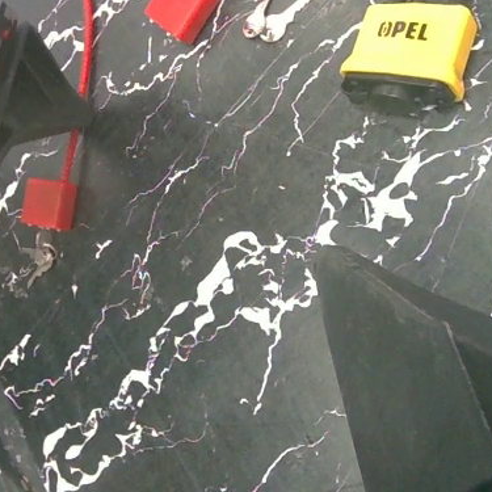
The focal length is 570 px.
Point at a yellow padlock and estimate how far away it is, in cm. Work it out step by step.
Pixel: (404, 66)
Edge pixels: (364, 21), (472, 43)
Span in pixels = √((472 - 364)² + (43 - 21)²) = 110 px
Actual span ≈ 4.5 cm
Depth = focal length · actual span / span in pixels = 570 · 4.5 / 110 = 23.3 cm
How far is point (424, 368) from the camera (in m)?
0.089
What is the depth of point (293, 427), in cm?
27.1
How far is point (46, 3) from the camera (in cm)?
42.2
